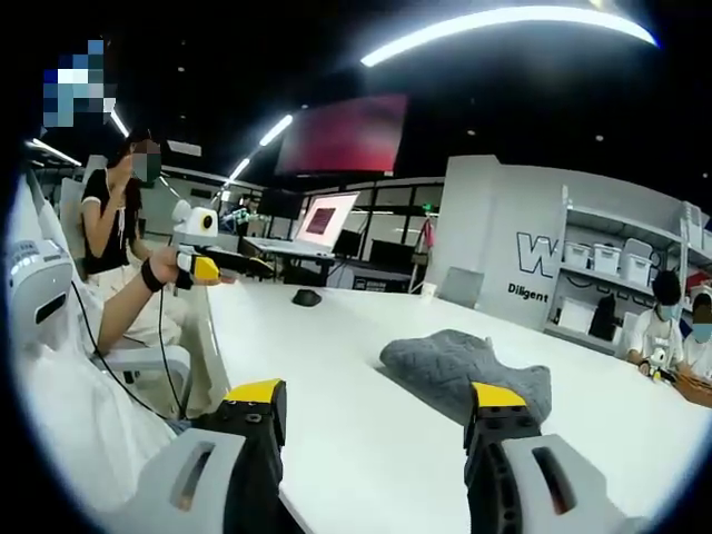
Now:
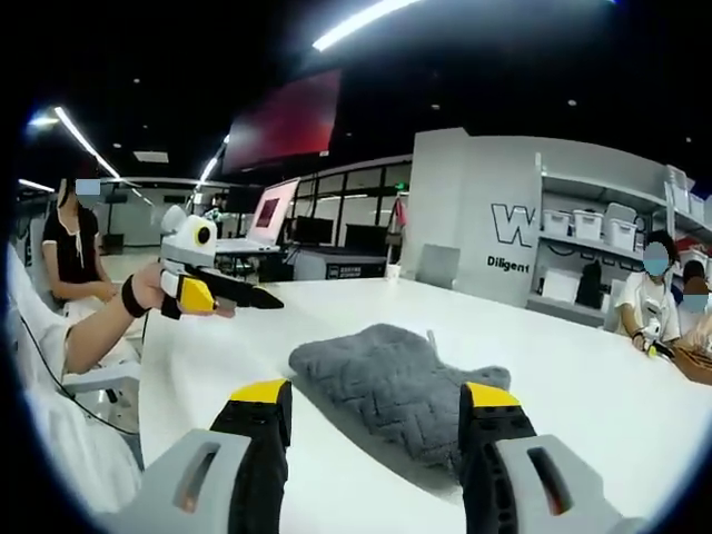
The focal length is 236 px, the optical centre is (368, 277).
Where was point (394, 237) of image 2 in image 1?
[420, 257]
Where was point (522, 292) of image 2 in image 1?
[539, 320]
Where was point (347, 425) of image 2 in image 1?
[439, 405]
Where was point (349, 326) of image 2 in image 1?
[408, 332]
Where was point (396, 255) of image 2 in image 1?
[421, 274]
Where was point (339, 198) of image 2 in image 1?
[367, 213]
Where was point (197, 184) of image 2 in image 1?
[226, 181]
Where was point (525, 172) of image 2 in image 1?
[551, 204]
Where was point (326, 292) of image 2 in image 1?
[373, 301]
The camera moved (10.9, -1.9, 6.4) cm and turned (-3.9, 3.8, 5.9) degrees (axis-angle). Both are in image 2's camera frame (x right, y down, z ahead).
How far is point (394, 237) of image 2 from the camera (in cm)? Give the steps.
Same point in image 1: (420, 257)
Lens distortion: small
With the camera's turn undone = (420, 257) rotated by (3.9, -3.8, -5.9) degrees = (401, 237)
Disparity in x = 401 - 394 = 7 px, too small to triangulate
Estimated depth ≈ 275.2 cm
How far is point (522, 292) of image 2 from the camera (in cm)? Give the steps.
Same point in image 1: (539, 320)
Lens distortion: too large to triangulate
Estimated depth ≈ 224.3 cm
